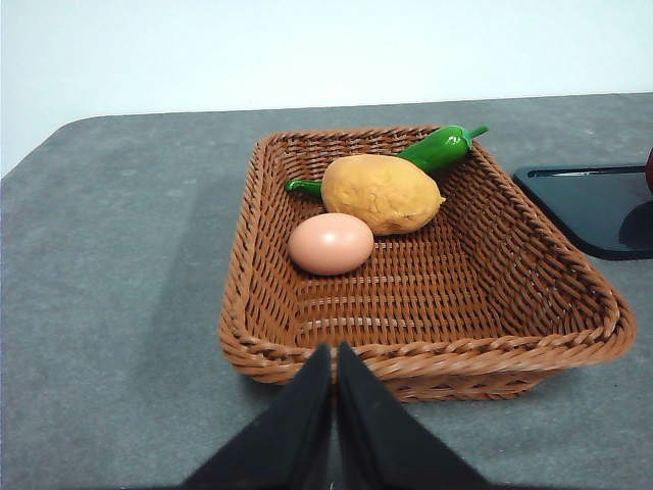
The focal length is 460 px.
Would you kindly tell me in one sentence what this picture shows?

A brown woven basket on a grey surface holds a green eggplant-shaped item, a lumpy yellow item and a smooth pinkish egg-shaped item, with part of a black tray to the right.

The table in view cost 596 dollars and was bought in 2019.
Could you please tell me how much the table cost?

596 dollars

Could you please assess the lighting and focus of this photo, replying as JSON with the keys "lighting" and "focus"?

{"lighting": "bright and even", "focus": "mostly sharp, with a blurry dark area at the bottom edge"}

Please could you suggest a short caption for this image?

Three colourful items in a wicker basket

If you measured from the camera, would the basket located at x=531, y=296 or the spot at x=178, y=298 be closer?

basket located at x=531, y=296

